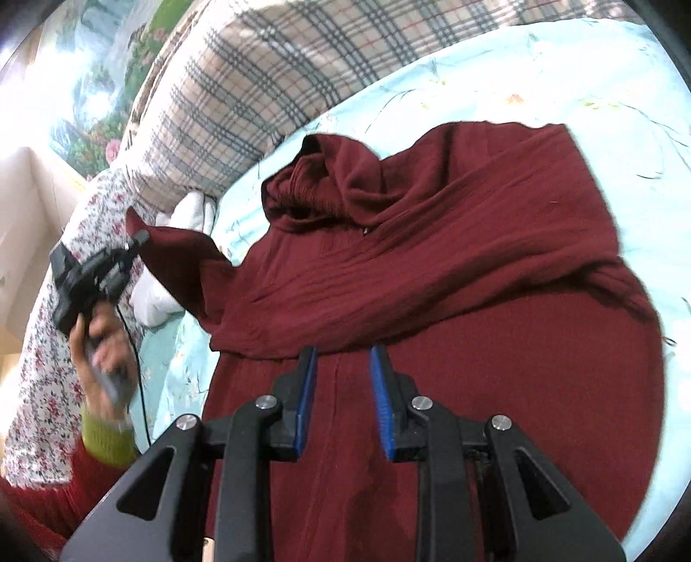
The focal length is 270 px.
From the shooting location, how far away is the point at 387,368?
0.323ft

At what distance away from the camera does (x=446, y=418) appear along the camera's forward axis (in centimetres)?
6.9

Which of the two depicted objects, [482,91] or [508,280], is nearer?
[508,280]

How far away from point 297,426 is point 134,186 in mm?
925

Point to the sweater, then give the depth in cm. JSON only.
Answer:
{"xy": [453, 302], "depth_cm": 17.4}

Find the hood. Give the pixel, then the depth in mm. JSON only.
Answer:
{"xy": [328, 182], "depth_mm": 294}

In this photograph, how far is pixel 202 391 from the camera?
1.151 feet

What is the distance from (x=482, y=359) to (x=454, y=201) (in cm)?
13.8

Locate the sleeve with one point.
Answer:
(189, 263)

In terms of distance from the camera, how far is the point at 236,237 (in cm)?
49.7

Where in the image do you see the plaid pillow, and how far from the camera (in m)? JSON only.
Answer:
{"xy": [258, 81], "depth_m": 0.361}

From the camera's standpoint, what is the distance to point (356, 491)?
0.490 feet

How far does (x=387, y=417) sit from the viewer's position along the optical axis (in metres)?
0.075

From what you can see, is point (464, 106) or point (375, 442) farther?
point (464, 106)

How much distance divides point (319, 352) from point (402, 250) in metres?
0.119

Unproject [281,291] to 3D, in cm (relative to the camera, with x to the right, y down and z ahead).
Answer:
(-7.2, 0.6, 31.0)

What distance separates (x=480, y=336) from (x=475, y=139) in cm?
19.2

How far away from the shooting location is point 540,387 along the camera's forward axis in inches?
4.21

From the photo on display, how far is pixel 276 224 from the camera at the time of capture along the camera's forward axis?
15.15 inches

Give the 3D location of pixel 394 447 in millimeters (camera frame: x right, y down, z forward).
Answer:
(14, 46, 64)
